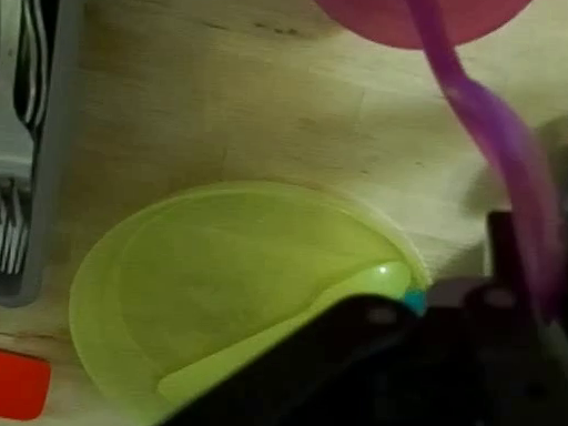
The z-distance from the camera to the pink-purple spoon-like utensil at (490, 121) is 15.1 cm.
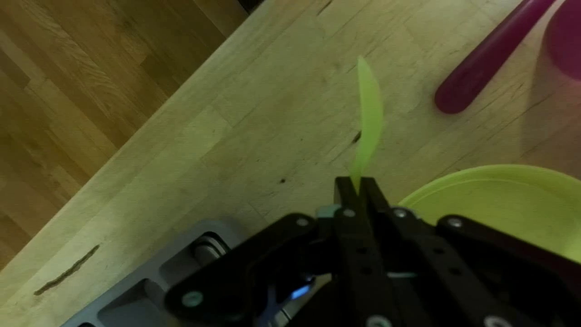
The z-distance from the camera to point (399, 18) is 20.5 cm.
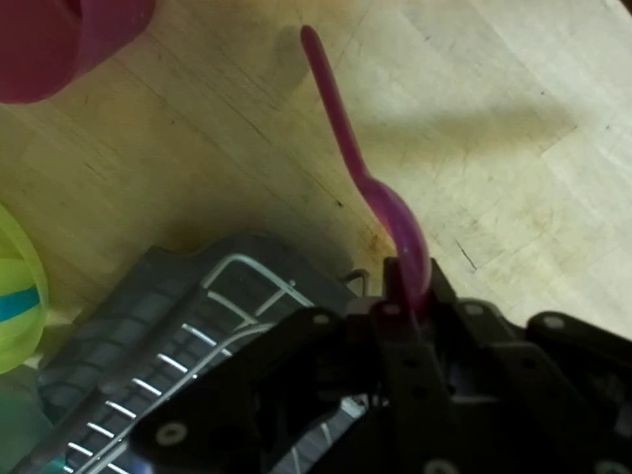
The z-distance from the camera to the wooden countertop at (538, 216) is 26.8 cm.
